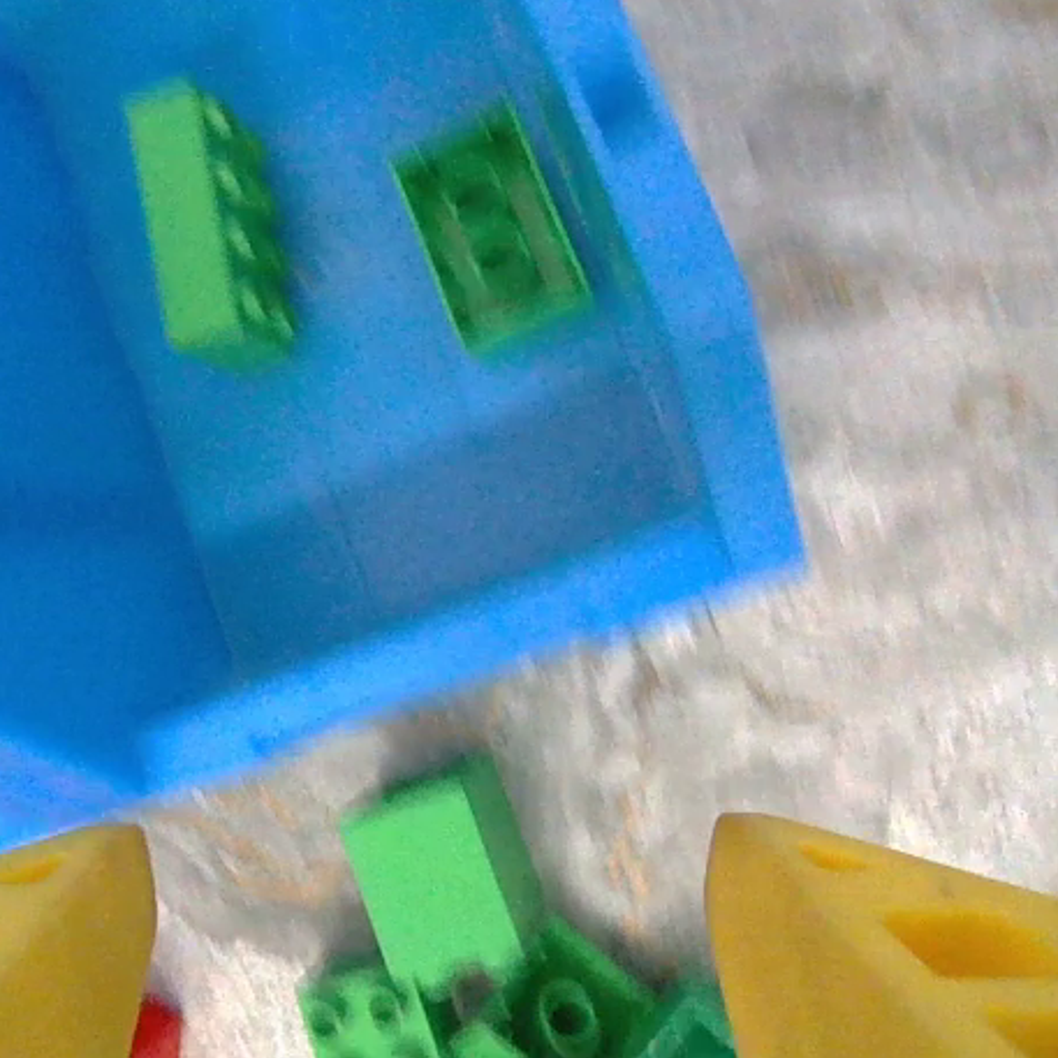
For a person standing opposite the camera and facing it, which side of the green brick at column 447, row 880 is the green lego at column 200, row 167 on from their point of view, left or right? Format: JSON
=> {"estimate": "right"}
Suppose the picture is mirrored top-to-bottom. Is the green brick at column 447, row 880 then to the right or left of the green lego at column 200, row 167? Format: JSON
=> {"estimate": "right"}
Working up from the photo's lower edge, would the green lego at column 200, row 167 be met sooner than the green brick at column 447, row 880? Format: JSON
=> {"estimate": "no"}
